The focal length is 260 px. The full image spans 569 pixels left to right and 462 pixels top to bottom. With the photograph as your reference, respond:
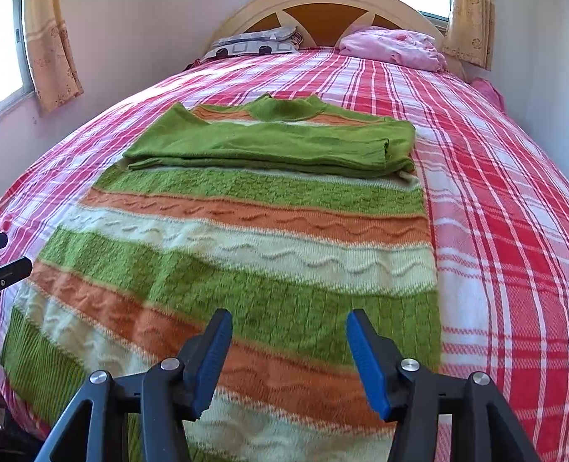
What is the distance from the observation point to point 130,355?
13.1 cm

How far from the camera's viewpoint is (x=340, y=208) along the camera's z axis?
0.692 ft

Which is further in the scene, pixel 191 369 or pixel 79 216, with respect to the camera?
pixel 79 216

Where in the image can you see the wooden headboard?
(326,8)

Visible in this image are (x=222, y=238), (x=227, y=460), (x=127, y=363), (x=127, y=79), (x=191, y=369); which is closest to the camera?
(x=191, y=369)

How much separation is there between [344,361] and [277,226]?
110 mm

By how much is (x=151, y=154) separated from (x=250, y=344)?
0.295 m

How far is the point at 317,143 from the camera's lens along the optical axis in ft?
0.975

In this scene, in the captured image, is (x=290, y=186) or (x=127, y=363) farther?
(x=290, y=186)

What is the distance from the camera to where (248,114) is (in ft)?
1.352

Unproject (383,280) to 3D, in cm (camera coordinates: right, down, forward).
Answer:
(6.6, 3.2, 15.9)

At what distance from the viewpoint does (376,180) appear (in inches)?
9.68

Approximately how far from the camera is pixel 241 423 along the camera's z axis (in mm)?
108

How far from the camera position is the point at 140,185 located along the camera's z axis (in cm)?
28.0

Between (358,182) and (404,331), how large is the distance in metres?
0.155

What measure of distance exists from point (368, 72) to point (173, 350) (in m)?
0.960

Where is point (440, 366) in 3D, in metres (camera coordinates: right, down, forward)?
(0.095, 0.081, 0.119)

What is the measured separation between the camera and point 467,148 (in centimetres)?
33.0

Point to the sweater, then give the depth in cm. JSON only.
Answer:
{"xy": [252, 251], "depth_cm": 18.2}
